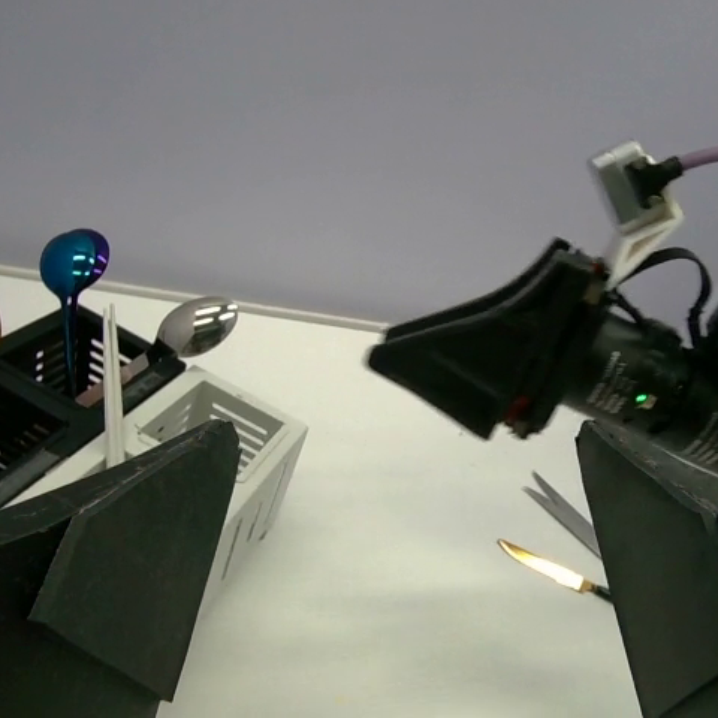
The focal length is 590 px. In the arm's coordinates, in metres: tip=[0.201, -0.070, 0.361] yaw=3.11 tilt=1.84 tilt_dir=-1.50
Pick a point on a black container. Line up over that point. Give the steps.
Black container: pixel (33, 425)
Spot straight below the gripper: below the image
Offset right in the image ≈ -0.185 m
Offset up in the image ≈ 0.188 m
Image right, in the arm's axes = (cos(yaw), sin(yaw)) = (cos(3.11), sin(3.11)) = (-1.000, 0.032)
Image up, in the arm's axes = (-sin(yaw), cos(yaw)) = (-0.032, -1.000)
Move = offset right × image right + offset up × image up = -0.185 × (-1.000, 0.032) + 0.188 × (-0.032, -1.000) = (0.179, -0.194) m
Target = tip + move = (0.201, -0.070) + (0.179, -0.194) = (0.380, -0.264) m
Length of the move = √(0.179² + (-0.194)²) = 0.264 m
Lined up before the move (within 0.02 m)? 0.264 ≥ 0.02, so no
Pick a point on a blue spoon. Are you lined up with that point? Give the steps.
Blue spoon: pixel (74, 261)
Spot straight below the gripper: below the image
Offset right in the image ≈ -0.215 m
Offset up in the image ≈ 0.299 m
Image right, in the arm's axes = (cos(yaw), sin(yaw)) = (cos(3.11), sin(3.11)) = (-1.000, 0.032)
Image up, in the arm's axes = (-sin(yaw), cos(yaw)) = (-0.032, -1.000)
Move = offset right × image right + offset up × image up = -0.215 × (-1.000, 0.032) + 0.299 × (-0.032, -1.000) = (0.205, -0.306) m
Target = tip + move = (0.201, -0.070) + (0.205, -0.306) = (0.406, -0.376) m
Length of the move = √(0.205² + (-0.306)²) = 0.368 m
Lined up (within 0.02 m)? 0.368 ≥ 0.02, so no
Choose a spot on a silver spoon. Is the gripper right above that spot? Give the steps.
Silver spoon: pixel (201, 322)
Spot straight below the gripper: below the image
Offset right in the image ≈ -0.112 m
Offset up in the image ≈ 0.287 m
Image right, in the arm's axes = (cos(yaw), sin(yaw)) = (cos(3.11), sin(3.11)) = (-1.000, 0.032)
Image up, in the arm's axes = (-sin(yaw), cos(yaw)) = (-0.032, -1.000)
Move = offset right × image right + offset up × image up = -0.112 × (-1.000, 0.032) + 0.287 × (-0.032, -1.000) = (0.103, -0.291) m
Target = tip + move = (0.201, -0.070) + (0.103, -0.291) = (0.304, -0.361) m
Length of the move = √(0.103² + (-0.291)²) = 0.309 m
Lined up (within 0.02 m)? 0.309 ≥ 0.02, so no
